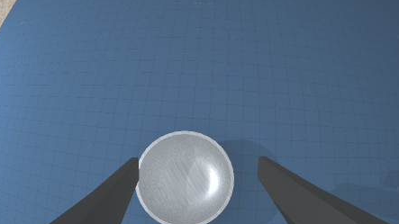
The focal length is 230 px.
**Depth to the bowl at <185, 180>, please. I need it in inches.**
8.4 inches

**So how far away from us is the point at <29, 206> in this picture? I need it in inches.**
8.1 inches

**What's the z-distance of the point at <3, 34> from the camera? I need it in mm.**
318 millimeters

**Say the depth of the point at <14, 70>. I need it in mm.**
280 millimeters

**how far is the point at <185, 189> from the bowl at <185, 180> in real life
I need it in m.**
0.010 meters

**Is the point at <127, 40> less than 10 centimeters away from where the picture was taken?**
no

